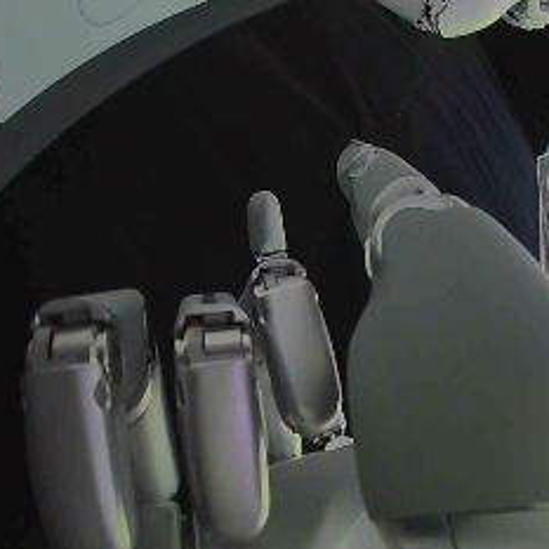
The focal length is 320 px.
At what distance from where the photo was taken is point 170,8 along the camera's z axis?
0.229m

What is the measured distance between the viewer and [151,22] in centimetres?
22.4

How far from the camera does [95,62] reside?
22.0 centimetres

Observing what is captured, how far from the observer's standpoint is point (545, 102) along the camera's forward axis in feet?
6.200

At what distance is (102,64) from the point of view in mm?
230

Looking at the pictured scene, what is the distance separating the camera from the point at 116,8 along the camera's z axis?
7.09 inches
